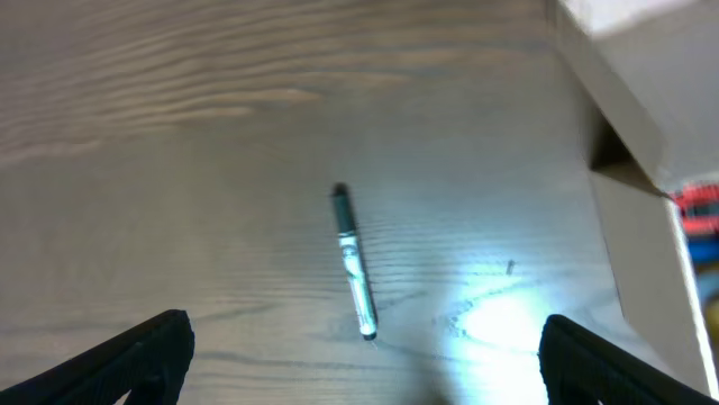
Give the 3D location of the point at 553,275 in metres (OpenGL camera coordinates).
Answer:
(0.159, -0.060, -0.303)

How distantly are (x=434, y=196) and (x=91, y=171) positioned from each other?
333 millimetres

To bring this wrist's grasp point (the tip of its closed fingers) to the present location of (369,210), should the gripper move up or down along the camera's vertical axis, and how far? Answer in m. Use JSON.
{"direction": "up", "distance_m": 0.027}

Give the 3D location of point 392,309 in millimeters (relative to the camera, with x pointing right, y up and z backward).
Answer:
(27, -98, -336)

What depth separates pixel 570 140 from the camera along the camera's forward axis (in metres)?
0.278

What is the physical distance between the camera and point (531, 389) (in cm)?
33.1

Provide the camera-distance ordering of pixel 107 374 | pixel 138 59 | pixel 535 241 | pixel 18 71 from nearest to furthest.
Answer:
1. pixel 107 374
2. pixel 535 241
3. pixel 138 59
4. pixel 18 71

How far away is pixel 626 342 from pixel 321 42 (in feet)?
1.168

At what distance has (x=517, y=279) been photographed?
0.309m

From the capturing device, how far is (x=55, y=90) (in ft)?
1.127

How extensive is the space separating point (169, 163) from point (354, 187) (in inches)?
7.01

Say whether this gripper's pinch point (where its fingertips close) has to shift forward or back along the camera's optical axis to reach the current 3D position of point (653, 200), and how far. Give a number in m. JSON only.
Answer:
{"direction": "forward", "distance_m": 0.108}

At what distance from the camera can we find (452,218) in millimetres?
307

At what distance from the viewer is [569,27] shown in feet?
0.853

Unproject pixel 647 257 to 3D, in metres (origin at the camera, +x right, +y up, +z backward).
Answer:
(0.184, -0.035, -0.233)

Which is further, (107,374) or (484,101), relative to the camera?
(484,101)

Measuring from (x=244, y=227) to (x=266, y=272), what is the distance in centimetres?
4.8

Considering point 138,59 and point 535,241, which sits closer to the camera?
point 535,241

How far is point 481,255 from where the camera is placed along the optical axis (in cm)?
31.0

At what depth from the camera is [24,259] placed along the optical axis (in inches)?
15.66

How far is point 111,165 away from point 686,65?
1.594 feet

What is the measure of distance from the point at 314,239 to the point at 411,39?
0.610 feet

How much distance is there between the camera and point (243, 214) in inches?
13.35

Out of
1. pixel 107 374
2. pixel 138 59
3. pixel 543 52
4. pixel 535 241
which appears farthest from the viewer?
pixel 138 59

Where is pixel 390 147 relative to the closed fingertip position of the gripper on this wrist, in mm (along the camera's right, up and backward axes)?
(24, 79, -207)

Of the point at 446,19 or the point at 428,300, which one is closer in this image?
the point at 446,19

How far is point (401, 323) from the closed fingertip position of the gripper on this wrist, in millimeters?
257
